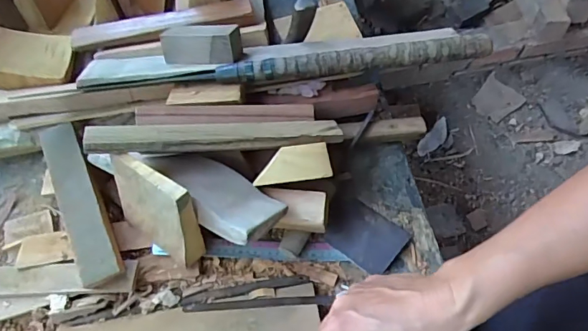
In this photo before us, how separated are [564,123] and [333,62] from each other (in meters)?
1.186

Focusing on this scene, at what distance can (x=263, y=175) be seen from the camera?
567 mm

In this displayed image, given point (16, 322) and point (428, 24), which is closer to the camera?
point (16, 322)

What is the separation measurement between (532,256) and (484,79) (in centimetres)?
138.4

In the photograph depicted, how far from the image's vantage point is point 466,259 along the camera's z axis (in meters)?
0.332

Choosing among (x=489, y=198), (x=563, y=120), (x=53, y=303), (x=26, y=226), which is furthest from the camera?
(x=563, y=120)

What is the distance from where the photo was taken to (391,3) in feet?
5.524

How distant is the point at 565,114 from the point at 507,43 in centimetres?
30.2

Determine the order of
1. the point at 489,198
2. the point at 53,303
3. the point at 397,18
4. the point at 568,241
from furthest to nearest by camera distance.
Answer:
the point at 397,18
the point at 489,198
the point at 53,303
the point at 568,241

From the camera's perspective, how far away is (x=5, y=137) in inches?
26.19

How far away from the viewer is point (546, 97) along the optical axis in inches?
59.88

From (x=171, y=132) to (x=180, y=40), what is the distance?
16.9cm

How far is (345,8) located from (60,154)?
0.531 meters

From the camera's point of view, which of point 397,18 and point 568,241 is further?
point 397,18

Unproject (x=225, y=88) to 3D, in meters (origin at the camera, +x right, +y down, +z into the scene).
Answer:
(-0.095, -0.107, 0.626)

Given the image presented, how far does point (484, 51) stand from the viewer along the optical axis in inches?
24.32

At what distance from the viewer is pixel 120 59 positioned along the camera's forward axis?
2.309 ft

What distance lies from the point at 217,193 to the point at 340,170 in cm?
21.3

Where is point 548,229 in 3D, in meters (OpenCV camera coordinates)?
(0.175, 0.044, 0.310)

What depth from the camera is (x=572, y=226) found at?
0.302 m

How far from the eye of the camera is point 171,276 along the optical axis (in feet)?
1.955

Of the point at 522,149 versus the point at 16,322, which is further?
the point at 522,149

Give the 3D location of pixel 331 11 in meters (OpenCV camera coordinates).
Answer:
(0.068, -0.277, 0.811)
